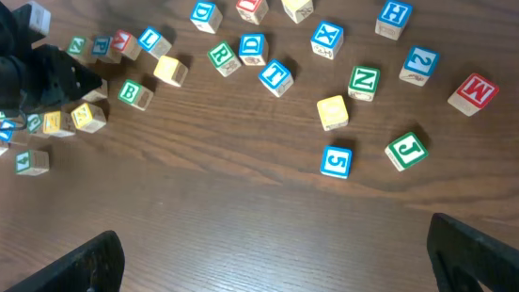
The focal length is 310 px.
> Suppose the blue-lettered cube at pixel (327,38) was the goal and the gripper had been traveling to the right as the camera sees it. Has it overshot or stopped short?
Stopped short.
> To switch this shot from landscape to portrait, suppose you rotate it a quarter turn to the right, clockwise. Would the blue-lettered cube at pixel (327,38) then sit above or below the block at pixel (476,91)?
Above.
> In pixel coordinates where y counts downward from the top row, which of the yellow cube at pixel (331,105) or the blue-lettered cube at pixel (327,38) has the smaller y value?
The blue-lettered cube.
> Using column numbers that increase to the right, is the column of the block at pixel (476,91) the bigger number compared with the yellow cube at pixel (331,105)?
Yes.
> If you spun the picture half a turn, which of the blue-lettered cube at pixel (327,38) or the block at pixel (476,91) would sit higher in the frame?
The block.
